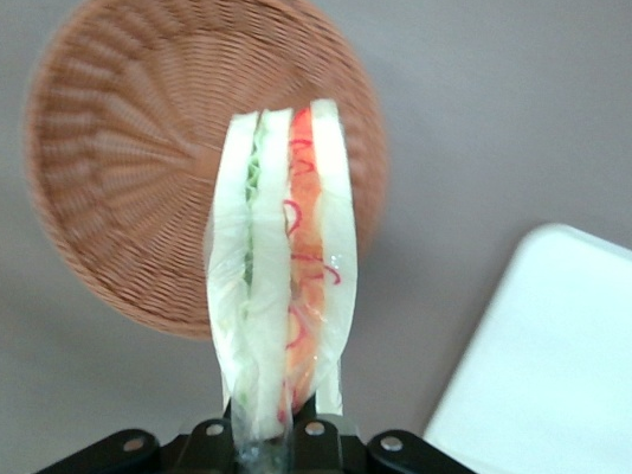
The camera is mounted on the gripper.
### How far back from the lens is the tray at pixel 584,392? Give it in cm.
About 43.0cm.

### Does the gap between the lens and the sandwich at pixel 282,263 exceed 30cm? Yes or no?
No.

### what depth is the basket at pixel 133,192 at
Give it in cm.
About 41.2cm.

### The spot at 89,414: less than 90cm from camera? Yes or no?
Yes.

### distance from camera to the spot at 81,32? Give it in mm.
About 351mm.

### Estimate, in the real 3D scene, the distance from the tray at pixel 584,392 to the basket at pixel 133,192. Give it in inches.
About 18.1in.

